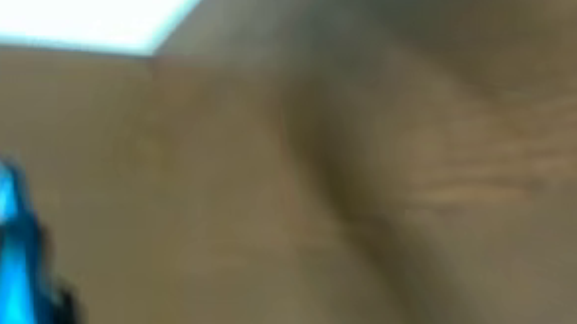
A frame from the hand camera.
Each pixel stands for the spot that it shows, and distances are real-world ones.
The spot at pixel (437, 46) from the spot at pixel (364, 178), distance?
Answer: Estimated: 0.139 m.
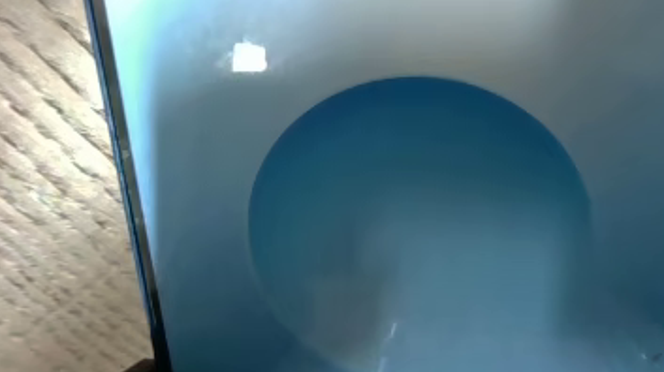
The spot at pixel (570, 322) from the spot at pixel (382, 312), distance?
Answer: Estimated: 0.026 m.
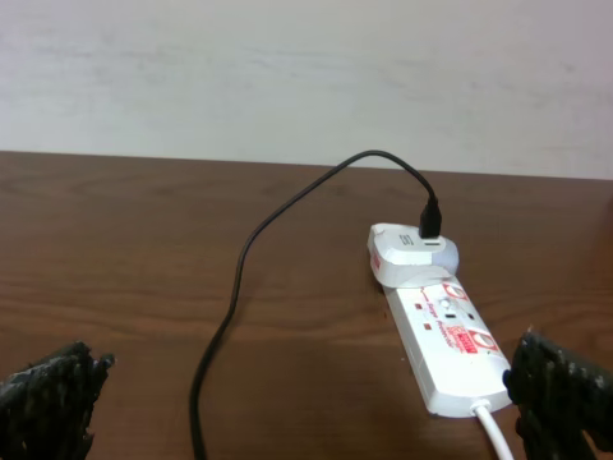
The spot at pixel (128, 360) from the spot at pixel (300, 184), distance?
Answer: Estimated: 0.334 m.
